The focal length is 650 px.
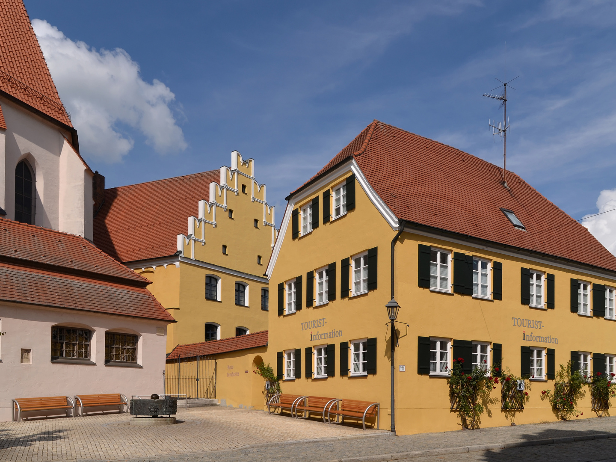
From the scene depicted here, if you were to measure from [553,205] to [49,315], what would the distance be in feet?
68.5

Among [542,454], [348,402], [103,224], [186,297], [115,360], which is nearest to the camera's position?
[542,454]

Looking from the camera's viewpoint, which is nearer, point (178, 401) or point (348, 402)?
point (348, 402)

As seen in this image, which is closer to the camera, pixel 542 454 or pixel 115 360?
pixel 542 454

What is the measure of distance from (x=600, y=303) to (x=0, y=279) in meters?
21.4

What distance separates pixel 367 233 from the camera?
20318 mm

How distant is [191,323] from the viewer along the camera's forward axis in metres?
34.5

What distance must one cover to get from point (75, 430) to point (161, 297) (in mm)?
17940

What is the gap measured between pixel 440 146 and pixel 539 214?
4.90 metres

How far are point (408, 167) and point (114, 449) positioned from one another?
539 inches

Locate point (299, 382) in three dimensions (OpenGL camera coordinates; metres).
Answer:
(-0.30, -5.44, -23.46)

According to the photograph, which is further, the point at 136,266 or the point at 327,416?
the point at 136,266

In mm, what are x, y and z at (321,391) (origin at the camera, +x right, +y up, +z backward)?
(440, -5405, -21920)

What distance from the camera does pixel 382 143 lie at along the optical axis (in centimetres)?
2325

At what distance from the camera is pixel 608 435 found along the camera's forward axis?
17455mm

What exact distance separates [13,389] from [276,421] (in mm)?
8116

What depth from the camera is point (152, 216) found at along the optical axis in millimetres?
39209

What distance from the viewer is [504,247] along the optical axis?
2156cm

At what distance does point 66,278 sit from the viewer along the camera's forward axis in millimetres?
22939

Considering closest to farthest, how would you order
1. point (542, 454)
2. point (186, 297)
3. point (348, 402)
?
point (542, 454) → point (348, 402) → point (186, 297)

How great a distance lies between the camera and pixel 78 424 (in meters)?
18.7

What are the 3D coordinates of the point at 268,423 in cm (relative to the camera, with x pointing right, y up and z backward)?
(-121, -582, -1971)

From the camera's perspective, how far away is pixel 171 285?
113ft
